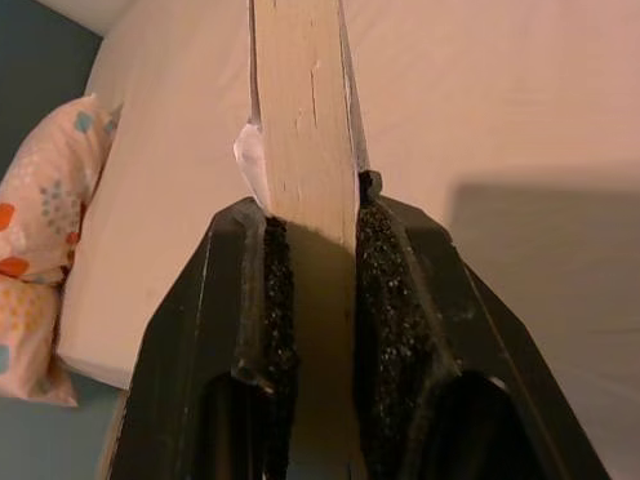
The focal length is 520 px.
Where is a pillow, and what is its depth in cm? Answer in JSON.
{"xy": [17, 257], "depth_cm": 92.8}
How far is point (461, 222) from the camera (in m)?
0.346
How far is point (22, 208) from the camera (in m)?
0.955
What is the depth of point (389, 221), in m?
0.079
